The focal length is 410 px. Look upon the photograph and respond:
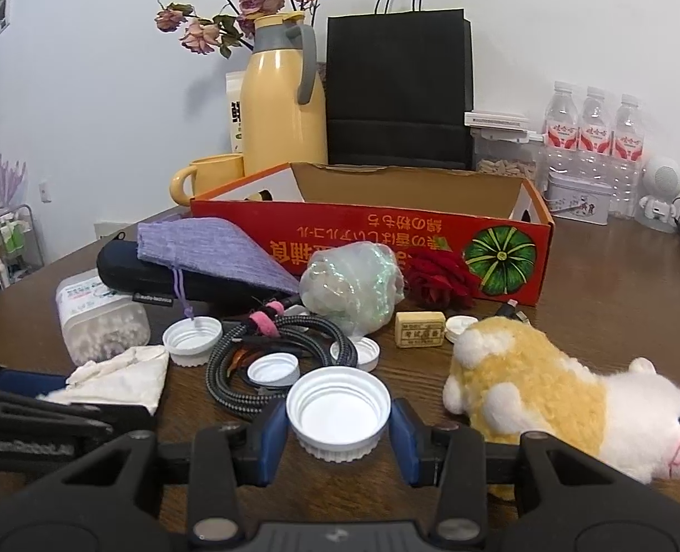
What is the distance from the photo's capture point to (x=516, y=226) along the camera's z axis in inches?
11.46

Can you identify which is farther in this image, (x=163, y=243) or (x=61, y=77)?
(x=61, y=77)

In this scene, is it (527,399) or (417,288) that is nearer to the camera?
(527,399)

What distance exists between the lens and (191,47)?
2.048 ft

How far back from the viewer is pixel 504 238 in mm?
298

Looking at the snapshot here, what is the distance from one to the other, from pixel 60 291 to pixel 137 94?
0.979 m

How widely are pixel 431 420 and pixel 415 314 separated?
0.078 m

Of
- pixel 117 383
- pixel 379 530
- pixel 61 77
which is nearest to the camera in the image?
pixel 379 530

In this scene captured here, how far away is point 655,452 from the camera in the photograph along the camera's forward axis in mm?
122

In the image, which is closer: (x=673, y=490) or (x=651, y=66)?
(x=673, y=490)

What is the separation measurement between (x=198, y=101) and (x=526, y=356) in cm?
100.7

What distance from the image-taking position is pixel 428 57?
598mm

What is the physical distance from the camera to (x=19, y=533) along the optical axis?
3.9 centimetres

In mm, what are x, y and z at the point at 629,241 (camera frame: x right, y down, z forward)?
(419, -60, 493)

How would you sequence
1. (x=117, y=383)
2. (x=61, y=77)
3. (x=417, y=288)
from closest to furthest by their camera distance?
1. (x=117, y=383)
2. (x=417, y=288)
3. (x=61, y=77)

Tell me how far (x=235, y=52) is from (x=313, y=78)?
430 mm

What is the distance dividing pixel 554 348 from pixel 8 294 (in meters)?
0.544

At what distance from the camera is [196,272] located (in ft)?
0.889

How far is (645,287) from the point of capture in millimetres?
350

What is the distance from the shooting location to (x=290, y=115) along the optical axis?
590 mm

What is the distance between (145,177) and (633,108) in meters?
1.214

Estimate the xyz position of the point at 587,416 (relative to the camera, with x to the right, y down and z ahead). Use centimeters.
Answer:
(9.2, 5.1, 12.7)

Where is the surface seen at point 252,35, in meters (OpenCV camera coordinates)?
(-0.168, -0.471, 0.694)
